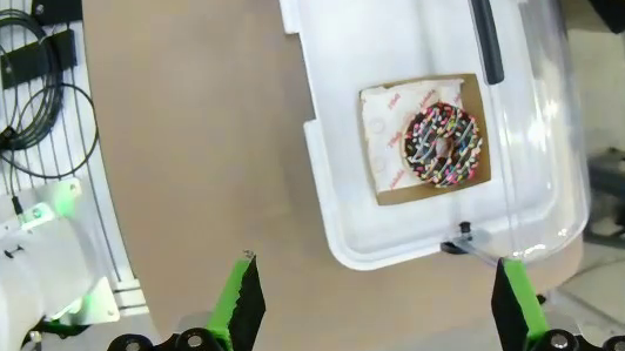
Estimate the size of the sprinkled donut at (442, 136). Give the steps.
Actual span: about 9.0 cm
Opposite edges: (427, 181), (458, 108)
Span in the image = sqrt((458 - 427)^2 + (181 - 108)^2) = 79 px
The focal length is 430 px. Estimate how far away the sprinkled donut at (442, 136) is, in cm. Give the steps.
Distance = focal length * actual span / span in the image = 430 * 9.0 / 79 = 49.0 cm
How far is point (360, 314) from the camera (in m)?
0.51
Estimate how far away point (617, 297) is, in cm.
156.6
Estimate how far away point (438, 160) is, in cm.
47.2
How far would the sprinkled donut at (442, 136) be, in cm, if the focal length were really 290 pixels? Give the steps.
Distance = focal length * actual span / span in the image = 290 * 9.0 / 79 = 33.0 cm
